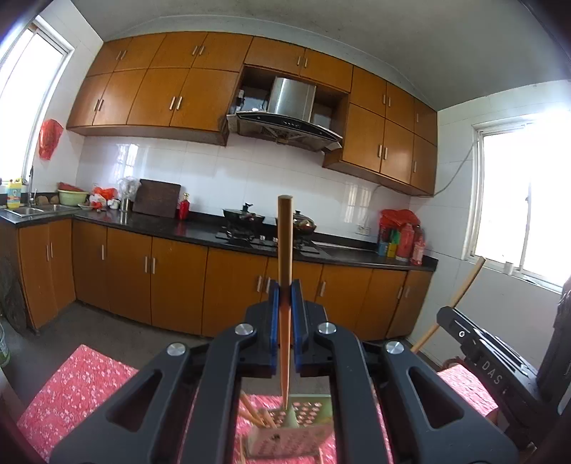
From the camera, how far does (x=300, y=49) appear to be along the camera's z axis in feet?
4.51

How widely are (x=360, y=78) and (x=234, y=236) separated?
1.74 metres

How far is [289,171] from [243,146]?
18.44 inches

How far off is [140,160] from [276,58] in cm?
148.5

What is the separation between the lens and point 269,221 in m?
1.92

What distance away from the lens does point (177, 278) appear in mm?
1278

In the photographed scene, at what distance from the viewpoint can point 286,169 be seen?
189.5 cm

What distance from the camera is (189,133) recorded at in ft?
4.78

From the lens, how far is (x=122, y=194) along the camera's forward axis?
59.76 inches

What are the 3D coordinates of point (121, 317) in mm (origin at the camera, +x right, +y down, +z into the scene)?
(-1276, 659, 1268)

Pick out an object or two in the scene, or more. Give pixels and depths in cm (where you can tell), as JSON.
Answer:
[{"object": "perforated utensil holder", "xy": [296, 432]}, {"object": "wooden chopstick", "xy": [285, 250], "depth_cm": 10.1}]

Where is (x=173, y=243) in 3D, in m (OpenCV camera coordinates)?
(-0.690, 0.065, 1.243)

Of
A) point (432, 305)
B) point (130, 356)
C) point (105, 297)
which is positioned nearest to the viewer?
point (130, 356)

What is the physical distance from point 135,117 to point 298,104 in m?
1.30

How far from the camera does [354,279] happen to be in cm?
152.7

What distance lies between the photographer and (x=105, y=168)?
1542mm

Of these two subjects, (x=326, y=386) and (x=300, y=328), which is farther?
(x=326, y=386)

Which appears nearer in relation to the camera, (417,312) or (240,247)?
(240,247)
